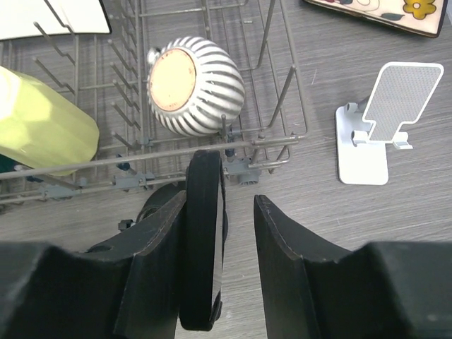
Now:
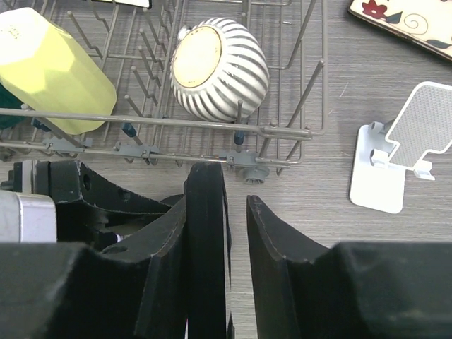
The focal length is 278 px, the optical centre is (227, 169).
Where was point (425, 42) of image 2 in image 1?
[379, 16]
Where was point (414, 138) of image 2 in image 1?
[388, 114]
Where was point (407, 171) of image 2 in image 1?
[386, 144]
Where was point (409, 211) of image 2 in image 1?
[395, 179]
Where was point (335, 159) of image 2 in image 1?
[319, 145]
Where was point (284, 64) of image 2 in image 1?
[254, 64]
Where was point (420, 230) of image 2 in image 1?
[408, 194]
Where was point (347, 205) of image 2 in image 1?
[338, 185]
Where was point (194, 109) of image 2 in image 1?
[179, 129]
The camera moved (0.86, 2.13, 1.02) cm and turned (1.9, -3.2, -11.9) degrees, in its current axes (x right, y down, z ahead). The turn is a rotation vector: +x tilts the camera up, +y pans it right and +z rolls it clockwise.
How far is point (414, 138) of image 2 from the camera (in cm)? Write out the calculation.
Same point in image 1: (388, 114)
Lens distortion: small
Without the rotation = (388, 114) rotated by (-1.9, 3.2, 11.9) degrees = (416, 159)
Disparity in y = 159 - 138 = 21 px
Pixels from centre = 159 - 169 = -10 px
Depth = (focal length * move down - pixels from centre * move ahead) / disparity = (278 * 2.13 - (-10) * 1.02) / 21 = (592.14 - (-10.2)) / 21 = 602.34 / 21 = 28.7 cm
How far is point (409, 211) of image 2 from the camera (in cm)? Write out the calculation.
Same point in image 1: (395, 179)
Lens distortion: small
Without the rotation = (395, 179) rotated by (-1.9, 3.2, 11.9) degrees = (411, 226)
Disparity in y = 226 - 211 = 15 px
Pixels from centre = 226 - 169 = 57 px
Depth = (focal length * move down - pixels from centre * move ahead) / disparity = (278 * 2.13 - 57 * 1.02) / 15 = (592.14 - 58.14) / 15 = 534 / 15 = 35.6 cm
